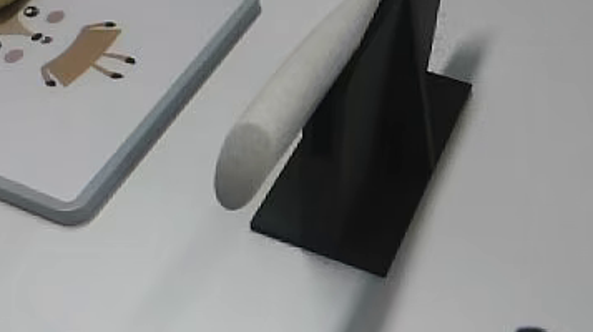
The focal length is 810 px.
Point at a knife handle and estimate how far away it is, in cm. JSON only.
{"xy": [294, 110], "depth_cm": 29.2}
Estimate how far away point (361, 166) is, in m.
0.419
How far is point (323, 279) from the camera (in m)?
0.427
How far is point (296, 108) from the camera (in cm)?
29.3
